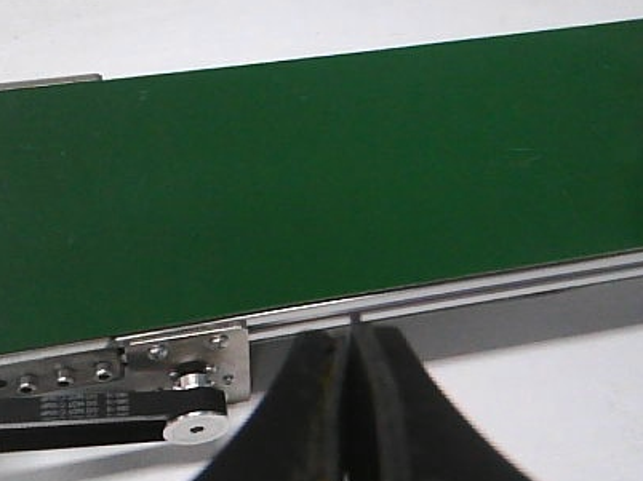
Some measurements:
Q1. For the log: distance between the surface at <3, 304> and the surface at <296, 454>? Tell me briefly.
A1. Estimated: 11 inches.

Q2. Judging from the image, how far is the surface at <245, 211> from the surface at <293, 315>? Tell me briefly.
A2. It's about 2 inches.

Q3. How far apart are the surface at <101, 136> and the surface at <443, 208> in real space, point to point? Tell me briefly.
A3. 7 inches or so.

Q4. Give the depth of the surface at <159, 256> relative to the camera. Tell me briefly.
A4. 13 inches, roughly.

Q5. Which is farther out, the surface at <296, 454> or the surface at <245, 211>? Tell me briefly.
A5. The surface at <245, 211> lies farther out.

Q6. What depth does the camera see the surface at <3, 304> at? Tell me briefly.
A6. It's roughly 13 inches from the lens.

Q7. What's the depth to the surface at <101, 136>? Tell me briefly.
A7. The depth is 15 inches.

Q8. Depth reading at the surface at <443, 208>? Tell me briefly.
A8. Depth: 14 inches.

